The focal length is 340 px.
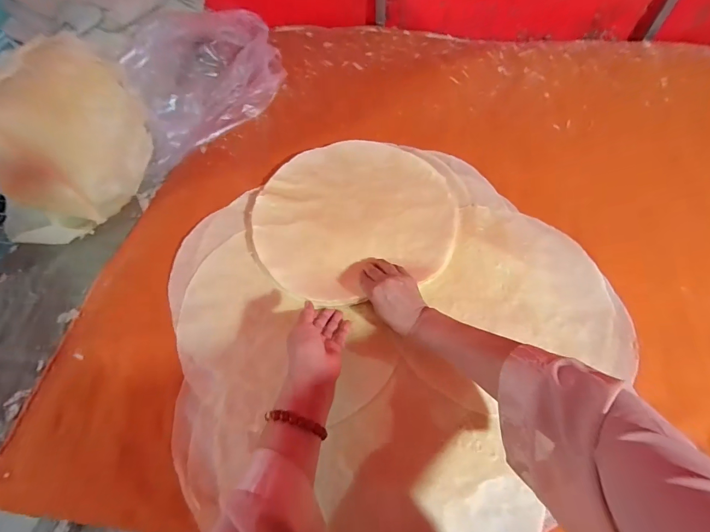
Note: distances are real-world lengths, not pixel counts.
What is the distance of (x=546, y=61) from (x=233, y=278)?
3.070 ft

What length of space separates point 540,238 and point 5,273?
3.386 ft

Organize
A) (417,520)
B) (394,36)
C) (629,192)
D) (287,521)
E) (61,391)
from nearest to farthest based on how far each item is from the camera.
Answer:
(287,521) < (417,520) < (61,391) < (629,192) < (394,36)

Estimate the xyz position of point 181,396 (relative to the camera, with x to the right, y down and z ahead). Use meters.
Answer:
(-0.262, 0.197, 0.511)

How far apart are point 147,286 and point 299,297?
28.0 centimetres

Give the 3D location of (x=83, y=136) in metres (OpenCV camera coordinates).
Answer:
(-0.543, -0.260, 0.674)

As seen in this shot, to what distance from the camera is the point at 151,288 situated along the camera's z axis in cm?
60.2

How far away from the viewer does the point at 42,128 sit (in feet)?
2.068

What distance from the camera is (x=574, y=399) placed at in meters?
0.310

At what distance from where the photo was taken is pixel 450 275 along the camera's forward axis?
58.0 centimetres

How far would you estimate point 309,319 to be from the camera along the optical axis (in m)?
0.470

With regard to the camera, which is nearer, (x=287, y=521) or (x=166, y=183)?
(x=287, y=521)

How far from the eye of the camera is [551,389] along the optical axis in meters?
0.331

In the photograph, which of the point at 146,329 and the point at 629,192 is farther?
the point at 629,192

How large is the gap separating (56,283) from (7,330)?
0.105 m

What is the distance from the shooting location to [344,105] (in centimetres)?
83.8

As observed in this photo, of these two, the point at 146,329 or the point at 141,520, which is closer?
the point at 141,520

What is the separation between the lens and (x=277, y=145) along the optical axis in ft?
2.568

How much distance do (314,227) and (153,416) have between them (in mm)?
398

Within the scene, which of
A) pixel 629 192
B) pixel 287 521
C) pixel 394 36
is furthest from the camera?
pixel 394 36

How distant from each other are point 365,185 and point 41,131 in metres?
0.615

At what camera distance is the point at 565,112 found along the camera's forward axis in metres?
0.800

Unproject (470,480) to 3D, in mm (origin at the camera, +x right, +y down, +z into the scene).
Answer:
(153, 285, 449)
